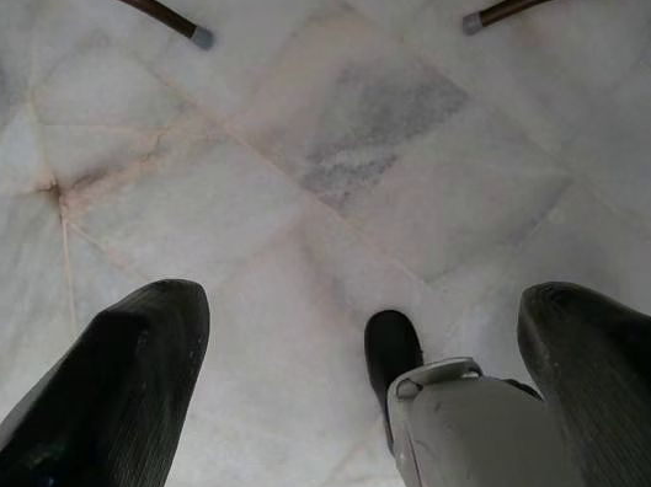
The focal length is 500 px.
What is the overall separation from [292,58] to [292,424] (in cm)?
50.7

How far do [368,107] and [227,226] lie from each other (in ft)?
0.845

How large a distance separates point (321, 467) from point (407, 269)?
285 millimetres

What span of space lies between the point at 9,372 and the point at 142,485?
75.3 centimetres

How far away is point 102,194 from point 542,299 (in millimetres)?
713

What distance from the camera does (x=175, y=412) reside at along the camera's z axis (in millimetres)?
83

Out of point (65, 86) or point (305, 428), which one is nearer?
point (305, 428)

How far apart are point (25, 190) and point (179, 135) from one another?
0.233 m

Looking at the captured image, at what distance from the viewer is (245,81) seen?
28.22 inches

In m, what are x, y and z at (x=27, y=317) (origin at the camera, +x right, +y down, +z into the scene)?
(-0.414, 0.104, 0.691)

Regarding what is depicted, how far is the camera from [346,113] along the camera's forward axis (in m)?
0.705

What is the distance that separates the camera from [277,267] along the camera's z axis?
26.77 inches

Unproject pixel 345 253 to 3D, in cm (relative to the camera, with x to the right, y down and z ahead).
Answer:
(2.8, 1.6, 67.8)

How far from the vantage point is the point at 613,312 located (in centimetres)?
7.7

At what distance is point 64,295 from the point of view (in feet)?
2.270

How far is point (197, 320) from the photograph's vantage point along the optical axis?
9.6 cm

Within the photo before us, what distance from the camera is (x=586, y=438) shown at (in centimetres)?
7.8

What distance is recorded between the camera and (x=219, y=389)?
2.168 feet

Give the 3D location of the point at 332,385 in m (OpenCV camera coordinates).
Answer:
(0.011, 0.190, 0.655)

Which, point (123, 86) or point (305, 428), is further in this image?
point (123, 86)
